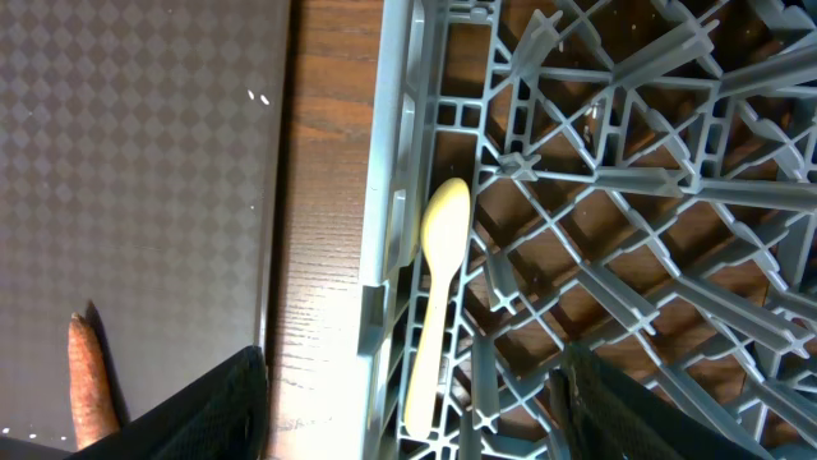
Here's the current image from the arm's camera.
Dragging the carrot to the right in the image: away from the centre or toward the centre?
1: away from the centre 2: toward the centre
2

Would at least one of these be false in the camera view: 'the carrot is right of the gripper', 'the gripper is left of the carrot'?
1: no 2: yes
2

